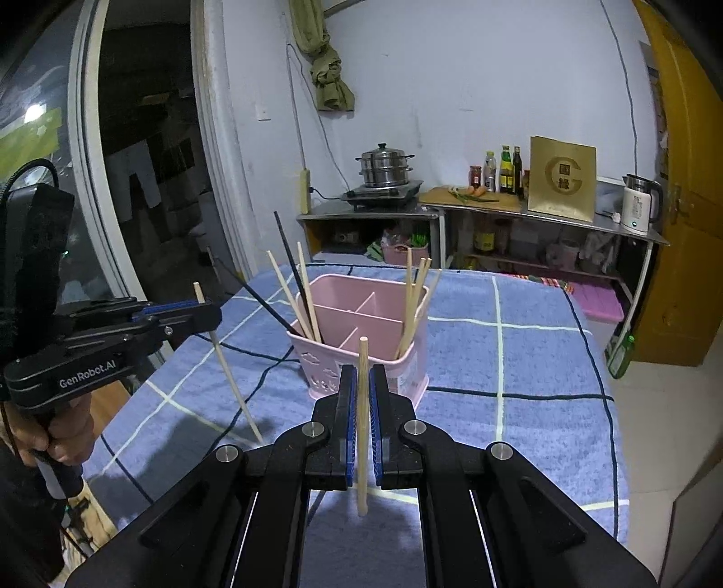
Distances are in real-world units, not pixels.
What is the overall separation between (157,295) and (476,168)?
317.9 cm

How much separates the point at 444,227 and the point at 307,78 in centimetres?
118.3

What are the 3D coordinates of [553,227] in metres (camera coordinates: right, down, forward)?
(1.010, -0.397, 1.150)

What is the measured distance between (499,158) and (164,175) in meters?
3.09

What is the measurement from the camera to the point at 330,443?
3.05 inches

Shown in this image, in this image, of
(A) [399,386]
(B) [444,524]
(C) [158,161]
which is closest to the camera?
(B) [444,524]

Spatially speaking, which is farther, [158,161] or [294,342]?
[158,161]

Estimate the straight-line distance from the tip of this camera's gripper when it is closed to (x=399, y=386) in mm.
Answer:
154

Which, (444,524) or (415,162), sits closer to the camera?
(444,524)

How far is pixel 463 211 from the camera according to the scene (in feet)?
4.35

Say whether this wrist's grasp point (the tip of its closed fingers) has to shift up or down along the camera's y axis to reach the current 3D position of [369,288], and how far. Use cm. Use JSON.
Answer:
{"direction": "up", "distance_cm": 5.5}

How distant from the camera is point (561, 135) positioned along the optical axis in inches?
37.33

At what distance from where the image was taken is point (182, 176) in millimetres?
2452

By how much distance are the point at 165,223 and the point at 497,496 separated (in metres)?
3.71

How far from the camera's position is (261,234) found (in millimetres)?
1243

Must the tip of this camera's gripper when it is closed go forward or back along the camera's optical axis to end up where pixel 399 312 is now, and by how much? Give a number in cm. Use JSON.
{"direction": "forward", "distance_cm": 19.9}

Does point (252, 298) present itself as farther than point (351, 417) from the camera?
Yes

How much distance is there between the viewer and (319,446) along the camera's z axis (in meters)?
0.08

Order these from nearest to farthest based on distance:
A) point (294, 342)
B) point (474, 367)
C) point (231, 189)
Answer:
point (294, 342) → point (474, 367) → point (231, 189)

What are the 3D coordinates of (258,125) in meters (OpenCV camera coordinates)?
(-0.474, -0.839, 1.050)

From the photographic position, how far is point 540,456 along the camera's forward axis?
22.3cm

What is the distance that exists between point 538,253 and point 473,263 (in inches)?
15.50

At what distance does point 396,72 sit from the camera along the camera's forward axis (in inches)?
46.02

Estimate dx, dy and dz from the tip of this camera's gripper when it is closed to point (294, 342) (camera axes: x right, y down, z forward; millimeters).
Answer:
(-76, 8, 185)

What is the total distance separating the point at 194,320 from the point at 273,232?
4.088 feet

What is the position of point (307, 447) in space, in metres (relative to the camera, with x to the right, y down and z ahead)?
(-0.015, 0.042, 0.073)

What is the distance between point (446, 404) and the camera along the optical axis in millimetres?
318
